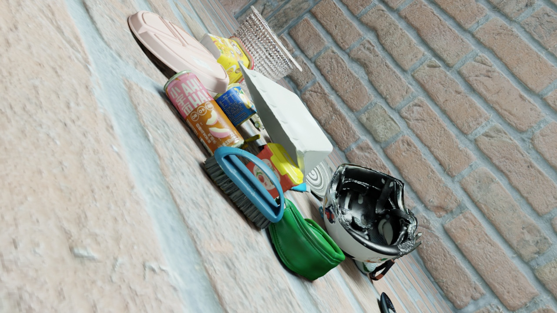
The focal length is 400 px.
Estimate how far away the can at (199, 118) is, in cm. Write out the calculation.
Edges: (179, 72), (236, 147)
Actual span across the view ≈ 15.1 cm
Apparent span = √((236 - 179)² + (147 - 72)²) = 94 px
Distance = focal length · actual span / apparent span = 400 · 15.1 / 94 = 64.3 cm
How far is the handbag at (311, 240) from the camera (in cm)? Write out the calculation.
Edges: (284, 199), (344, 259)
Actual span across the view ≈ 13.8 cm
Apparent span = √((344 - 284)² + (259 - 199)²) = 85 px
Distance = focal length · actual span / apparent span = 400 · 13.8 / 85 = 64.9 cm
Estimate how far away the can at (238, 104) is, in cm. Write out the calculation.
Edges: (228, 86), (251, 117)
Actual span across the view ≈ 9.0 cm
Apparent span = √((251 - 228)² + (117 - 86)²) = 39 px
Distance = focal length · actual span / apparent span = 400 · 9.0 / 39 = 92.3 cm
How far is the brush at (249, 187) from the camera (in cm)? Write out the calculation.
Edges: (217, 148), (281, 218)
Actual span across the view ≈ 14.0 cm
Apparent span = √((281 - 217)² + (218 - 148)²) = 95 px
Distance = focal length · actual span / apparent span = 400 · 14.0 / 95 = 58.9 cm
